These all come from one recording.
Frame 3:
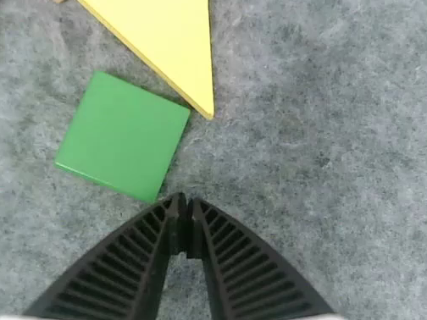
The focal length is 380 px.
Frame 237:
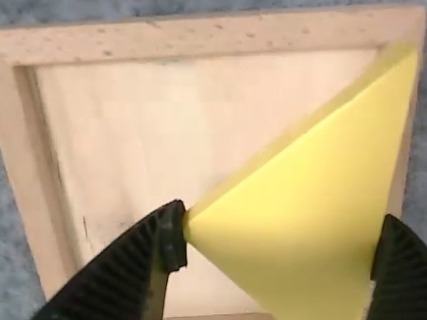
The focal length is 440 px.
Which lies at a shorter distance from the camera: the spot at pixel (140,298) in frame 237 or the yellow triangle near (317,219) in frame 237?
The spot at pixel (140,298) in frame 237.

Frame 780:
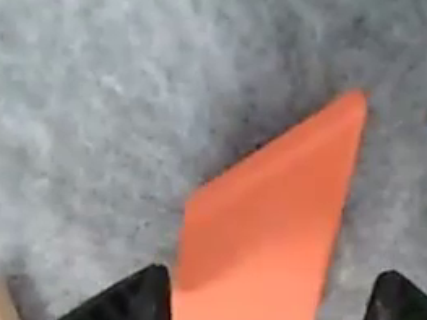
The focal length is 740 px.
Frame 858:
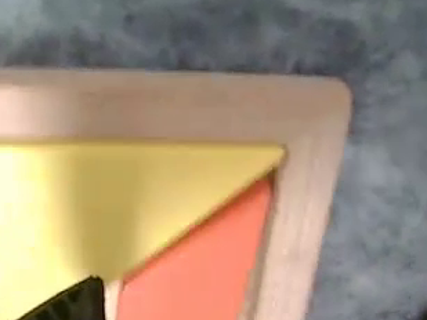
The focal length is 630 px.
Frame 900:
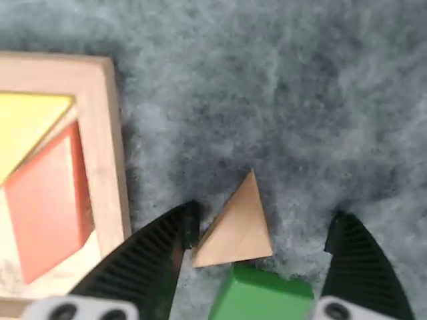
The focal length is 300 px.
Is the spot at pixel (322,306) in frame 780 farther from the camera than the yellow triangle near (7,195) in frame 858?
Yes.

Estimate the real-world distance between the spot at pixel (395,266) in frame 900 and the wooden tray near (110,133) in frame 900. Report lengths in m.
0.122 meters.

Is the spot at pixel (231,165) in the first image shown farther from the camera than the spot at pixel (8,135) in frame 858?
Yes.

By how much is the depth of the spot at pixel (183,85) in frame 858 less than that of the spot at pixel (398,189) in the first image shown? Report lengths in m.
0.048 meters.

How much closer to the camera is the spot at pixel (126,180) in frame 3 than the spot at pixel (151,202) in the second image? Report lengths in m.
0.031 meters.

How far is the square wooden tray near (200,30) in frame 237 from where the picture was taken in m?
0.127 meters.

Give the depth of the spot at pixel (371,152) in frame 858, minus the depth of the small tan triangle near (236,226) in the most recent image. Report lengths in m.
0.023 meters.

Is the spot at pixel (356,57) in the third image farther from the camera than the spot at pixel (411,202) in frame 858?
No.

